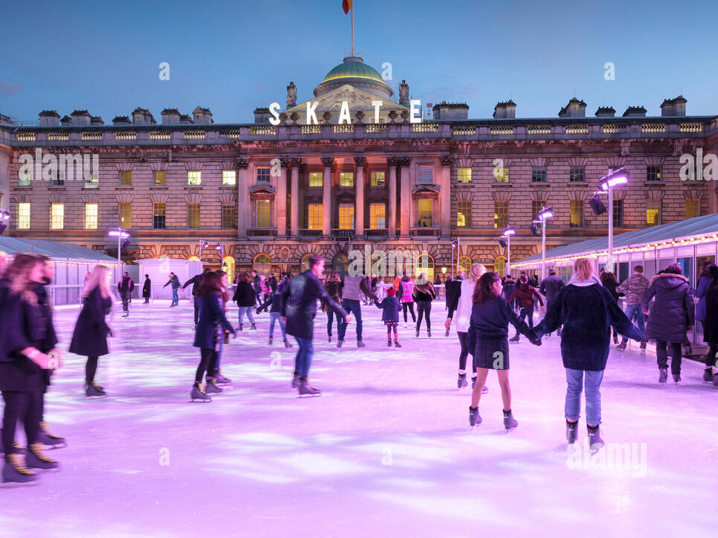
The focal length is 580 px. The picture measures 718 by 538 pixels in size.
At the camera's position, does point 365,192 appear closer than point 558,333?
No

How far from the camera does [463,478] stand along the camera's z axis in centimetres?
419

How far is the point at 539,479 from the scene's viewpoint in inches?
163

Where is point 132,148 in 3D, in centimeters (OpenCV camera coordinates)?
(-1854, -985, 4964)

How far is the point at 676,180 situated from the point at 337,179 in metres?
26.7

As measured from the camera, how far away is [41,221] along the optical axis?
1968 inches

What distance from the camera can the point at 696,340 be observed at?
501 inches

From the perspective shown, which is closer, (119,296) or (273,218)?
(119,296)

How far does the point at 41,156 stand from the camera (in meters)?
49.6

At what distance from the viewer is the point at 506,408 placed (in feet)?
18.4

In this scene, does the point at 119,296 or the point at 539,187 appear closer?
the point at 119,296

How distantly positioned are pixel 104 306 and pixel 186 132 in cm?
4514

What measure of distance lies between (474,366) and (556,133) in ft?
143

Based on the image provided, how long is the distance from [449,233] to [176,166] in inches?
914

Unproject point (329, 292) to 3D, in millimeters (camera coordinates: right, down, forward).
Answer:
(-782, 643, 15938)

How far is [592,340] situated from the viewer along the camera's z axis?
195 inches

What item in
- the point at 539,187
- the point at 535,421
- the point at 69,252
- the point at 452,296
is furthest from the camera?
the point at 539,187

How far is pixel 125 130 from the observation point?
5046 centimetres

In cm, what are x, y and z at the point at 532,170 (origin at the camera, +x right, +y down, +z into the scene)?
(1375, -779, 4593)

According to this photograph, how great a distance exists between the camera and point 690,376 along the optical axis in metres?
8.89

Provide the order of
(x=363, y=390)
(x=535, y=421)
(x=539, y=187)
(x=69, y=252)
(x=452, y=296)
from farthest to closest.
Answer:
(x=539, y=187), (x=69, y=252), (x=452, y=296), (x=363, y=390), (x=535, y=421)

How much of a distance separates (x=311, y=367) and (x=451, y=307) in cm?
356

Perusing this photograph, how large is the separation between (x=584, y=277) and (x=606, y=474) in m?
1.77
